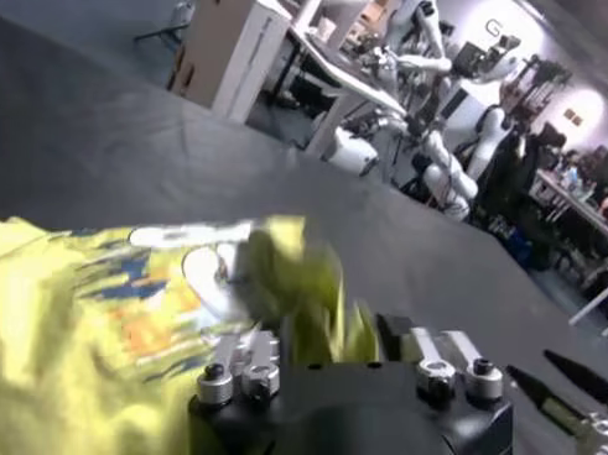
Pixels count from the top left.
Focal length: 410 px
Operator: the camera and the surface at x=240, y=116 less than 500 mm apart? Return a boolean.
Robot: false
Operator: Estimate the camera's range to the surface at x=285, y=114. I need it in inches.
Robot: 136.1 in
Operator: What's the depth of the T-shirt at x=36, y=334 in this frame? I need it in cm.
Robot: 21.4 cm
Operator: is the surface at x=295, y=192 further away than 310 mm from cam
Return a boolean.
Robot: true
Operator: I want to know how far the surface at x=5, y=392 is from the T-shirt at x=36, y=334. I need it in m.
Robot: 0.033 m
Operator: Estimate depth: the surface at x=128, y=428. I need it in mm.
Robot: 201 mm
